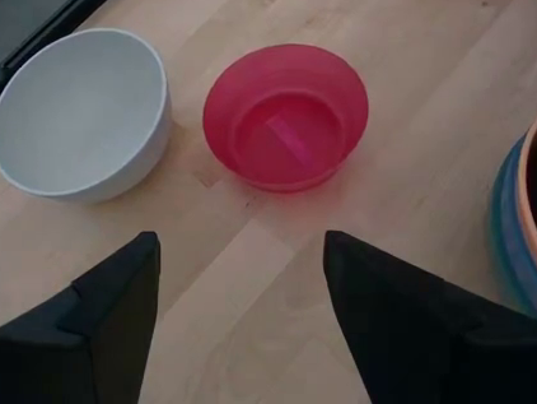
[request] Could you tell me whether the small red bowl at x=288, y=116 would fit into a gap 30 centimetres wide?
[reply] Yes
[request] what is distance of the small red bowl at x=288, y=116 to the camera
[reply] 34.3 centimetres
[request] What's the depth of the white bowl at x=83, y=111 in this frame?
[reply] 38.5 centimetres
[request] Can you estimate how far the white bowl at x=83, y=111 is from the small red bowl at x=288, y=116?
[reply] 18.9 centimetres
